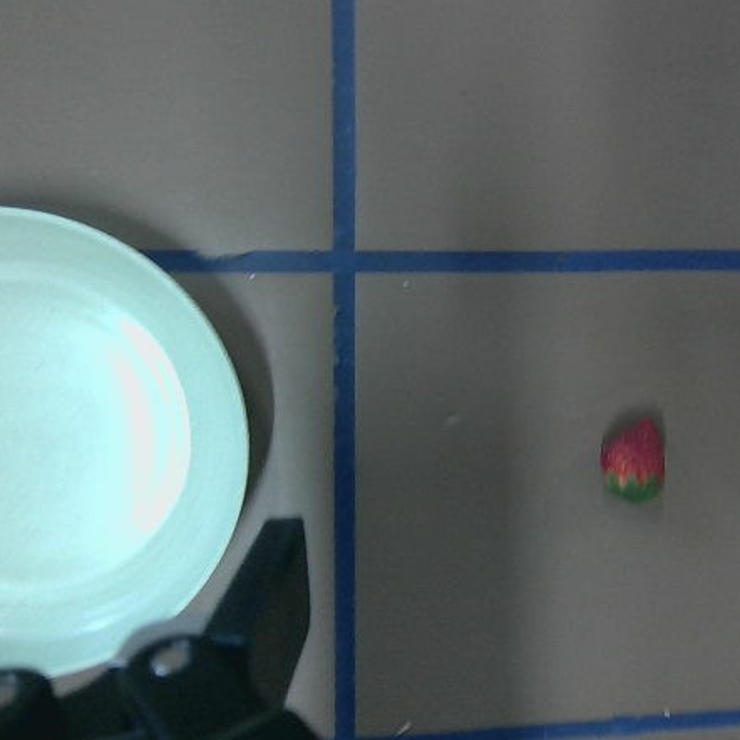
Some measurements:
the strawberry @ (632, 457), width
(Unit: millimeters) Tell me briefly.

In reality, the strawberry @ (632, 457) is 28 millimeters wide.

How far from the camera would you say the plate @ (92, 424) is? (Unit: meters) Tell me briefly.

Measured from the camera, the plate @ (92, 424) is 0.344 meters away.

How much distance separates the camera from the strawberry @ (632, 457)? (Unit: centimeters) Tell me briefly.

The estimated depth of the strawberry @ (632, 457) from the camera is 36.0 centimeters.

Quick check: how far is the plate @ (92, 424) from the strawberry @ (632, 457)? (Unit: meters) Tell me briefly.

The plate @ (92, 424) and the strawberry @ (632, 457) sit about 0.241 meters from each other.

